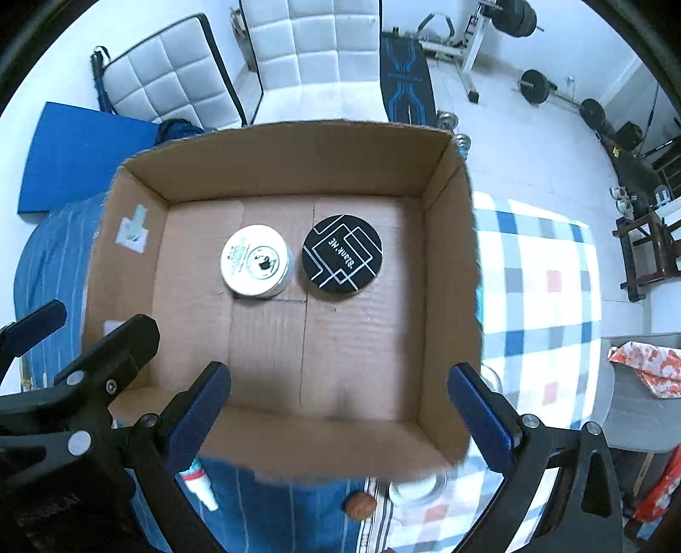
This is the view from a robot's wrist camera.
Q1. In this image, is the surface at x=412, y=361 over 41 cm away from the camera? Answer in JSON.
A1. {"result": false}

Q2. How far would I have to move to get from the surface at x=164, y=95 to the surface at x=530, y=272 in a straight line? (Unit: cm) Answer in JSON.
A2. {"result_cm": 97.1}

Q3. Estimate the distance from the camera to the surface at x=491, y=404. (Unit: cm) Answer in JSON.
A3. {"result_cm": 7.4}

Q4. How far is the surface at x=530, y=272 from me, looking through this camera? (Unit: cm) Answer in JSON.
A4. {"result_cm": 25.9}

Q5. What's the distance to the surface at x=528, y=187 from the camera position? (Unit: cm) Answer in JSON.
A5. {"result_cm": 105.1}

